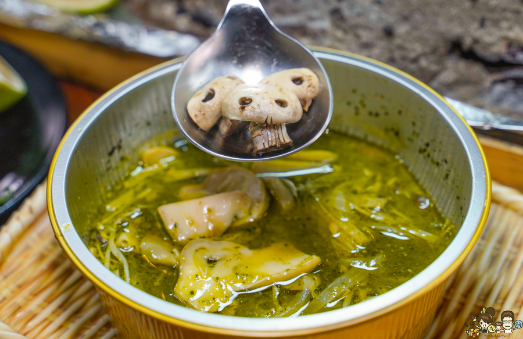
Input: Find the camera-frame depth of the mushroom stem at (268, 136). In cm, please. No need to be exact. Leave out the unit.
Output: 23
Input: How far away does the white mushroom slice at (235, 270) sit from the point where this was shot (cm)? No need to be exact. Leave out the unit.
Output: 23
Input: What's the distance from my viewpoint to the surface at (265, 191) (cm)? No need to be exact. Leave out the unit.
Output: 26
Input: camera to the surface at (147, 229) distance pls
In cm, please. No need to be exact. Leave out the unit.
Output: 25
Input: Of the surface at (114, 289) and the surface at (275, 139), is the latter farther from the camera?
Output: yes
